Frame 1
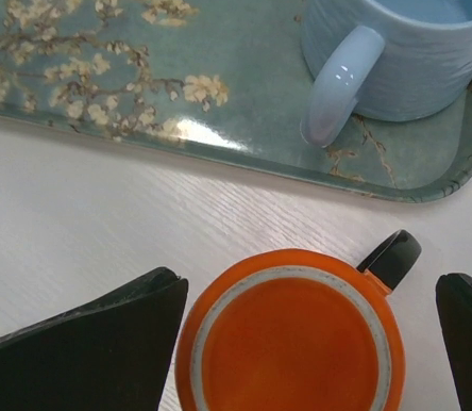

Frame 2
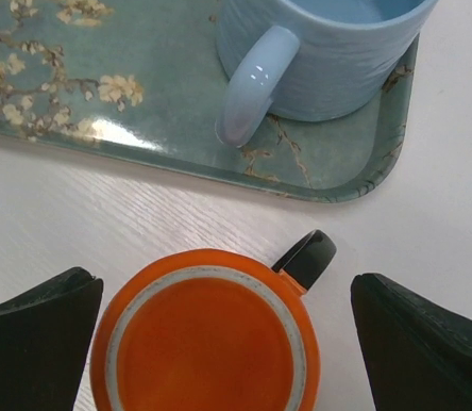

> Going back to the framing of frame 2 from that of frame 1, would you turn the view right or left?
right
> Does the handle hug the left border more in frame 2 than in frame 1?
yes
